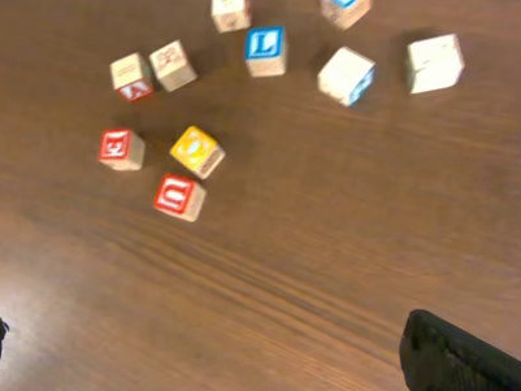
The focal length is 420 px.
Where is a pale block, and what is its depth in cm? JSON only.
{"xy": [348, 72], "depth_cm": 33.8}
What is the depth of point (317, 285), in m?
0.33
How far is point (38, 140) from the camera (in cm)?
46.1
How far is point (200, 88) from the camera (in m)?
0.41
